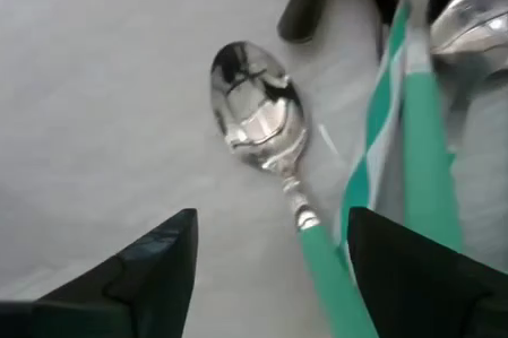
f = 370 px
If a curtain were drawn across the photo starting from the left edge, would the teal handle @ (430, 198) be hidden before the centre is? no
Suppose the image is a map with north at the bottom. Is the thick teal-green handle @ (355, 327) north of the teal handle @ (430, 198)? yes
If an object at the centre and the teal handle @ (430, 198) were listed from right to left, would the teal handle @ (430, 198) be listed before or after the centre object? before
